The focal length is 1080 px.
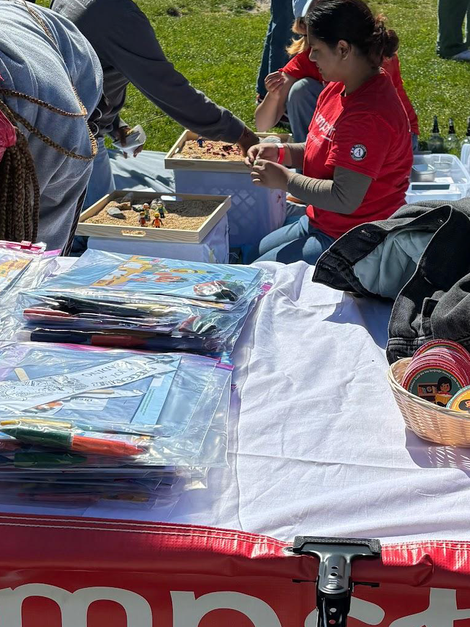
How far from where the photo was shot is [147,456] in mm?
1387

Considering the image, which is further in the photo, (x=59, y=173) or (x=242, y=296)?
(x=59, y=173)

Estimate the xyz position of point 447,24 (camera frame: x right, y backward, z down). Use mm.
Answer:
(1375, -6858, -1871)

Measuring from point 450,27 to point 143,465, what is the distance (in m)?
6.04

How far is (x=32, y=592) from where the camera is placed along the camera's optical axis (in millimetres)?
1393

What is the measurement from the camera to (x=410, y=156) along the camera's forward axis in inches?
131

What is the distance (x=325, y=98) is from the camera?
3553 millimetres

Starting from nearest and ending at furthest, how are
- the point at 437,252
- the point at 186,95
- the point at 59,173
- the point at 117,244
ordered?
the point at 437,252, the point at 59,173, the point at 117,244, the point at 186,95

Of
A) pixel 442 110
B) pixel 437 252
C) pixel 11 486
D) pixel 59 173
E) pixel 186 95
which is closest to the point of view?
pixel 11 486

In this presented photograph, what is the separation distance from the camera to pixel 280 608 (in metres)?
1.36

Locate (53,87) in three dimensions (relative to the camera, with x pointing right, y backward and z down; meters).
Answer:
(-0.43, -2.57, -0.53)

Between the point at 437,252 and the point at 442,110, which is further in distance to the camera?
the point at 442,110

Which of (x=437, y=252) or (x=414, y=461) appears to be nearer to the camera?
(x=414, y=461)

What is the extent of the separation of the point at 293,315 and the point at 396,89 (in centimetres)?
165

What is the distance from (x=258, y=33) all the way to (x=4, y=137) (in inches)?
228

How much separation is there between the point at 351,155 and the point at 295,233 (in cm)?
47

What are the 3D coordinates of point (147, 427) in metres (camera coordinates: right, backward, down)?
(-0.11, -1.43, 0.15)

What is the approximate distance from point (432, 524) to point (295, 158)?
2.51 meters

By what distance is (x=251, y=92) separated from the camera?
6.26m

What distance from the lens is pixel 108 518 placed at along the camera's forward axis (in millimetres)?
1396

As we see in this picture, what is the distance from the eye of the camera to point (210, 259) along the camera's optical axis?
11.0ft

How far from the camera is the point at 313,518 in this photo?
1.41m

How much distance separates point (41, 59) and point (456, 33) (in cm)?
482
